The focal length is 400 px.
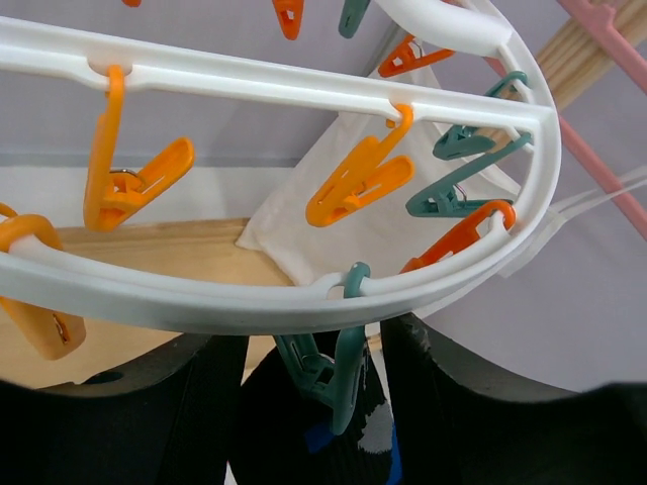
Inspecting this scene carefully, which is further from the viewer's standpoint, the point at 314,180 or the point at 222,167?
the point at 222,167

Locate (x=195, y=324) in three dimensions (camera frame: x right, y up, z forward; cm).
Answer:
(-2.9, -1.8, 8.9)

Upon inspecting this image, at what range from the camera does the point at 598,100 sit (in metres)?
0.313

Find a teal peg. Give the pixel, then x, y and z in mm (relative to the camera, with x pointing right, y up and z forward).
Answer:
(329, 374), at (2, -45, 139)

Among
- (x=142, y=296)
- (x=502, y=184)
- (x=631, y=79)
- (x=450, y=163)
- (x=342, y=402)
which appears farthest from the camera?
(x=450, y=163)

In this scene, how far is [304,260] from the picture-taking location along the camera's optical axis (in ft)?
1.937

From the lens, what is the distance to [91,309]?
0.268 ft

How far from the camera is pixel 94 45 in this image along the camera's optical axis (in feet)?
0.309

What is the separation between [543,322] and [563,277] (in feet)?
0.198

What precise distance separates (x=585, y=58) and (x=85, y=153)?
642 mm

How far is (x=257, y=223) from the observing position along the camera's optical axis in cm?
57.6

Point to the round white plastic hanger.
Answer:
(202, 304)

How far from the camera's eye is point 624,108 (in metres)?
0.304

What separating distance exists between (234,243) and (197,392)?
550mm

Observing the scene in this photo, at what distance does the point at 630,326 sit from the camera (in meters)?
0.378

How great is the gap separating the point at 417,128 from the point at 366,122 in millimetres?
53

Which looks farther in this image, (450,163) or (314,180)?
(314,180)

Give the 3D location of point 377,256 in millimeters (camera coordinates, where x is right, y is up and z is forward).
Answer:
(68, -13, 497)

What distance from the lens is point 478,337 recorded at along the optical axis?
0.530 m
